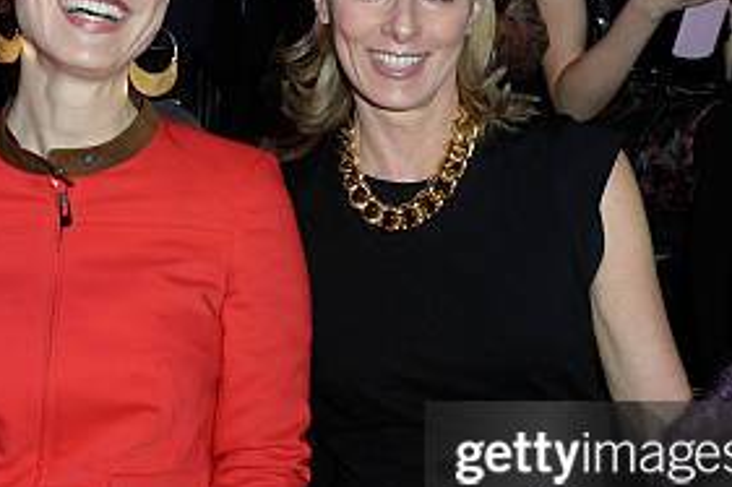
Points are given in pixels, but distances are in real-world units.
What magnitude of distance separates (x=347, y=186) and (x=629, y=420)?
464mm

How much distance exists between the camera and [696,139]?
3302mm

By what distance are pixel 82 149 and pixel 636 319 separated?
72 cm

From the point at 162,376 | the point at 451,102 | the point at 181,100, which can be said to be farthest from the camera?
the point at 181,100

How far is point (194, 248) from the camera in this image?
2.02 m

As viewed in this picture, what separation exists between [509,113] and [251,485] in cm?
66

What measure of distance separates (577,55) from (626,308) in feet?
4.26

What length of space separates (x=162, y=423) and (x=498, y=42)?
2.69 feet

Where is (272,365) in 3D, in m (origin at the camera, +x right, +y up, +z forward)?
(-0.11, -0.14, 2.03)

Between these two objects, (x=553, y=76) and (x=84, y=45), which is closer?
(x=84, y=45)

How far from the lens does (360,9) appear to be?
2.29m

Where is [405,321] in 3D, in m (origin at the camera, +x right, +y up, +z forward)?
(0.05, -0.10, 2.25)

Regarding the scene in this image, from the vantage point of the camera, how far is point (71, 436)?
76.6 inches

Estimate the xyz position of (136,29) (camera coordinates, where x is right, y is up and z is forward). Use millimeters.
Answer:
(-266, 248, 2093)

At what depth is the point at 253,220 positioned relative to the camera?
81.0 inches

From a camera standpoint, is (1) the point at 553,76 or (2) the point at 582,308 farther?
(1) the point at 553,76

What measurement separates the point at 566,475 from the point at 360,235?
41 cm

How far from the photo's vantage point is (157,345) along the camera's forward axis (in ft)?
6.48

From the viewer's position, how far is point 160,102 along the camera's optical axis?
2.94 metres

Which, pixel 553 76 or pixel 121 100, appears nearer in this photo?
pixel 121 100

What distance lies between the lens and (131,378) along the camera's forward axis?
196cm

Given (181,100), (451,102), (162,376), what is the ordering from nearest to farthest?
1. (162,376)
2. (451,102)
3. (181,100)

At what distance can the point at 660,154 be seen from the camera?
10.9ft
